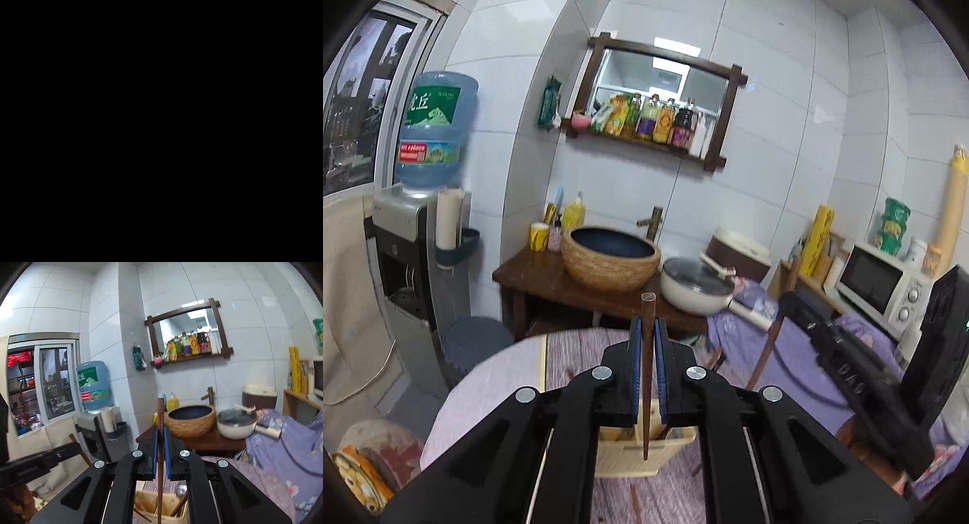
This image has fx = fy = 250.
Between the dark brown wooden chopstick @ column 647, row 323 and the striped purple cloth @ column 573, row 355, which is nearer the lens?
dark brown wooden chopstick

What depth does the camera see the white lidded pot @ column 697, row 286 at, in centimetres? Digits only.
81.6

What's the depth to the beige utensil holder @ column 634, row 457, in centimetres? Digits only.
25.8

